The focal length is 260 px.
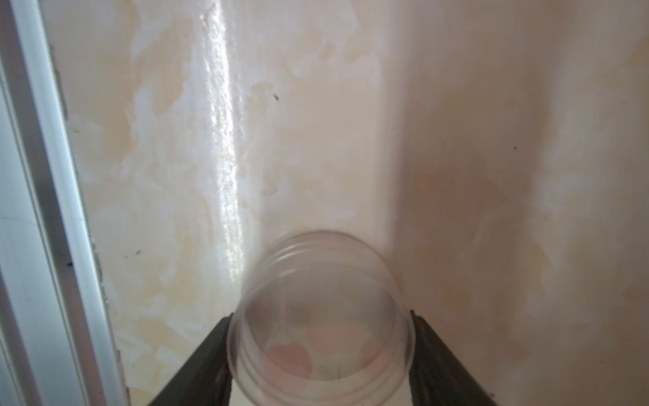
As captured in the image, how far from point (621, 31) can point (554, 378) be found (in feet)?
0.423

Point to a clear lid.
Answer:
(318,347)

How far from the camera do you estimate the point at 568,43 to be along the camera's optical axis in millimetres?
81

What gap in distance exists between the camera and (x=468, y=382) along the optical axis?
0.229 feet

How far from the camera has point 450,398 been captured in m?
0.069

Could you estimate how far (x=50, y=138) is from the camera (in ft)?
0.285

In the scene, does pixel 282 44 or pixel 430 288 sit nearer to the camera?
pixel 282 44

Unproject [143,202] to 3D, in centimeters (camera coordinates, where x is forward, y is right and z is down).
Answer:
(9.4, -6.7, -0.1)

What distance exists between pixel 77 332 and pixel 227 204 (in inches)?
3.46

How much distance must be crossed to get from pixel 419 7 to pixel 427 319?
0.107 meters

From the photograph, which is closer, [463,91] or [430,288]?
[463,91]

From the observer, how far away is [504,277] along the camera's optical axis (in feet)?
0.345

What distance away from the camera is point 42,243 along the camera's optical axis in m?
0.099

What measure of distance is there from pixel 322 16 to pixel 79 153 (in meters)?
0.095

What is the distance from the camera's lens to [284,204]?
0.094 m

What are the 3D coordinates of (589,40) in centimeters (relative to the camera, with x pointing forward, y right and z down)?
(8.0, 8.4, -4.8)

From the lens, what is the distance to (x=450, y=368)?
7.3 cm
